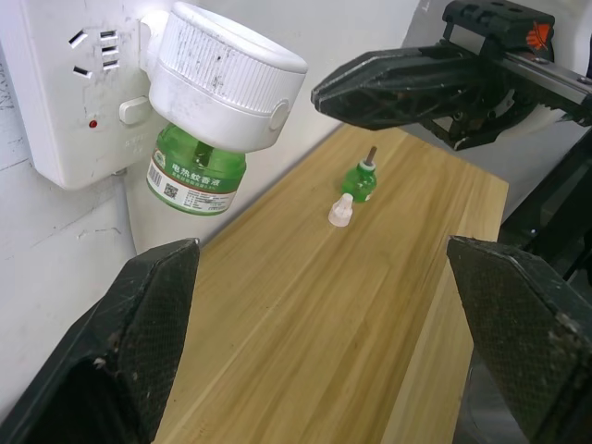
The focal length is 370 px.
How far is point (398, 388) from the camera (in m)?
0.32
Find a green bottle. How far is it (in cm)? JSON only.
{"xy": [195, 173], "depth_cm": 17.1}
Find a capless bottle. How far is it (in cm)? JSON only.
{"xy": [359, 181], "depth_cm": 48.0}
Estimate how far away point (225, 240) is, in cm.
40.2
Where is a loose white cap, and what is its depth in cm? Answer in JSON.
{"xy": [340, 211], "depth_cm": 44.4}
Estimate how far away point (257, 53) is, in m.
0.14
